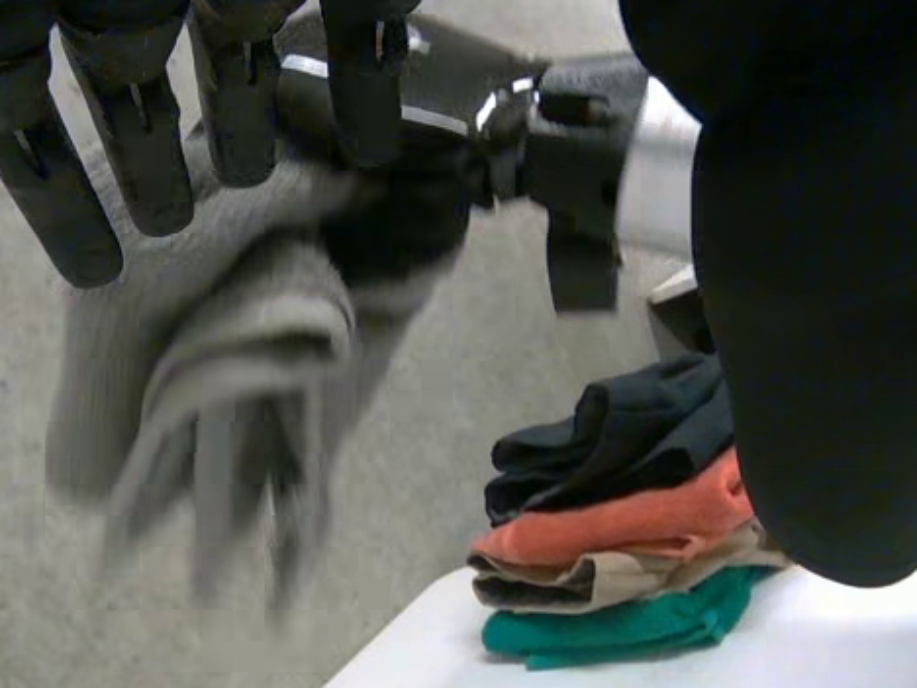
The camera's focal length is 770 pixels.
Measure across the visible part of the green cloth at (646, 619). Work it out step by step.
True size ≈ 21.0 cm
Edge pixels: (490, 650), (750, 600)
Size in pixels = √((750 - 490)² + (650 - 600)²) = 265 px
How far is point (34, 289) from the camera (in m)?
0.68
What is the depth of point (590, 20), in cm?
180.0
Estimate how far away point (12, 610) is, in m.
0.61
